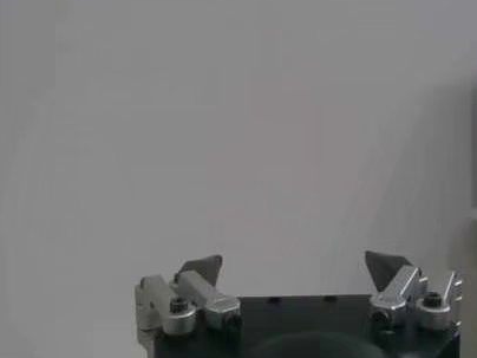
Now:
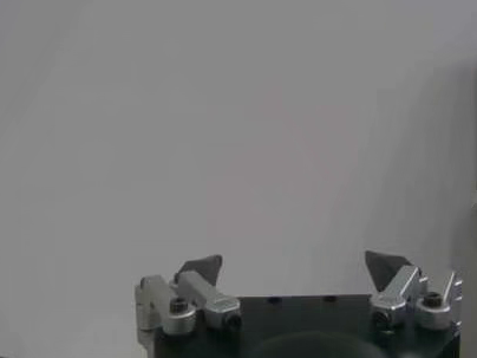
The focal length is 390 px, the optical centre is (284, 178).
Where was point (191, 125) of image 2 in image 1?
[198, 143]
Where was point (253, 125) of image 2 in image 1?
[257, 143]
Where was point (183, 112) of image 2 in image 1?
[191, 131]
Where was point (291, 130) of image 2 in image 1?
[293, 148]
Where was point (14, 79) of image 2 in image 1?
[33, 100]
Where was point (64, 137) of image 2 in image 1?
[78, 154]
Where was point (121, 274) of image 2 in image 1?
[129, 285]
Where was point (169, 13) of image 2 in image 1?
[179, 37]
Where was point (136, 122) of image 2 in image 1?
[146, 140]
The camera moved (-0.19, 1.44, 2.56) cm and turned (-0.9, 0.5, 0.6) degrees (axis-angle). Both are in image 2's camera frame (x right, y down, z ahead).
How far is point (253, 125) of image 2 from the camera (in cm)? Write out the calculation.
Same point in image 1: (257, 143)
Lens distortion: small
With the camera's turn undone = (257, 143) rotated by (0.9, -0.5, -0.6) degrees = (253, 137)
Disparity in y = 137 - 125 = 12 px
Pixels from centre = 137 - 178 = -41 px
Depth = (focal length × move down - pixels from centre × move ahead) / disparity = (390 × 1.44 - (-41) × 2.56) / 12 = (561.6 - (-104.96)) / 12 = 666.56 / 12 = 55.5 cm
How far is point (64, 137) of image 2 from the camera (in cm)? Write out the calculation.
Same point in image 1: (78, 154)
Lens distortion: small
With the camera's turn undone = (78, 154) rotated by (0.9, -0.5, -0.6) degrees = (73, 150)
Disparity in y = 150 - 137 = 13 px
Pixels from centre = 150 - 178 = -28 px
Depth = (focal length × move down - pixels from centre × move ahead) / disparity = (390 × 1.44 - (-28) × 2.56) / 13 = (561.6 - (-71.68)) / 13 = 633.28 / 13 = 48.7 cm
